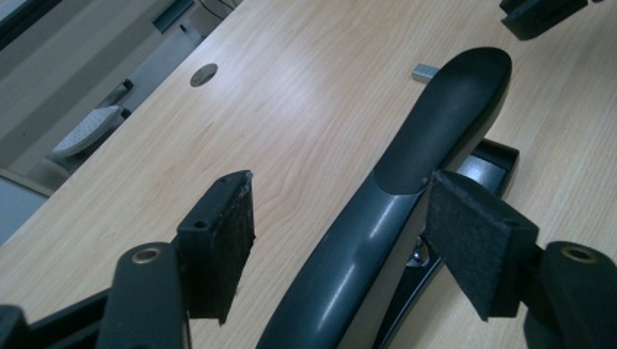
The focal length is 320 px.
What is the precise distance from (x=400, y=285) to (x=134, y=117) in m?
0.468

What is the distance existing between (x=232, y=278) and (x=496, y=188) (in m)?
0.192

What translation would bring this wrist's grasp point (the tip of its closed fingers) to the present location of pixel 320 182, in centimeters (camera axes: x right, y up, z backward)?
(0.1, 0.0, -17.1)

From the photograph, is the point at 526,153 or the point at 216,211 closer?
the point at 216,211

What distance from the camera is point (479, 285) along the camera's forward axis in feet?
0.249

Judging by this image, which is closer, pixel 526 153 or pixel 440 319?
pixel 440 319

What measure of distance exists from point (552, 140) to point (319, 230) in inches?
7.22

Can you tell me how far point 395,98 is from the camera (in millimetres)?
303

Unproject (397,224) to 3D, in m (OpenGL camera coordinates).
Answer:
(0.040, -0.023, -0.141)

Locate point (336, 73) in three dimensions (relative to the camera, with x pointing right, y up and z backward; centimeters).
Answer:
(3.1, 11.4, -35.6)

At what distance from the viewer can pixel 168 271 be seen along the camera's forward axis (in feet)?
0.201

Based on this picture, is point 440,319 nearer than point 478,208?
No

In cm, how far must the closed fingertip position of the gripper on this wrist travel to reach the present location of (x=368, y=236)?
4.0

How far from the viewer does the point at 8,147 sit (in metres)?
1.136

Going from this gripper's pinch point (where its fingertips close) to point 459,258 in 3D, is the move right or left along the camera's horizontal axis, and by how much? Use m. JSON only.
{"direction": "right", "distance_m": 0.031}

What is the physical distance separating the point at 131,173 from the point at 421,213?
38.7cm

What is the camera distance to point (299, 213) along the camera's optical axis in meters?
0.276

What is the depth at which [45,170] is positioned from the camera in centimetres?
143.3

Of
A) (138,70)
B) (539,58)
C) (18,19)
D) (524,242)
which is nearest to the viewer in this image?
(524,242)

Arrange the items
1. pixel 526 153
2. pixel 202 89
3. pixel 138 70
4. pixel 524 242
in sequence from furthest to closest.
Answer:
pixel 138 70
pixel 202 89
pixel 526 153
pixel 524 242

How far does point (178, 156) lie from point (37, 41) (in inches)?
46.48

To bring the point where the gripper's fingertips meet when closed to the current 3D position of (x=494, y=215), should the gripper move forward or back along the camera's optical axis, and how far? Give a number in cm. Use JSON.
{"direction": "back", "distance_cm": 4.2}

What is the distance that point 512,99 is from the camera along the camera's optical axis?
9.99 inches

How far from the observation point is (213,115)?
0.406 meters

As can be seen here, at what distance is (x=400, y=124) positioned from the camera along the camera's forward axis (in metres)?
0.285

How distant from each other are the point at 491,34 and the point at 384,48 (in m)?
0.102

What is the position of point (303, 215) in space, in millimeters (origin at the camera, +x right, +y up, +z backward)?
(-5, -36, -273)
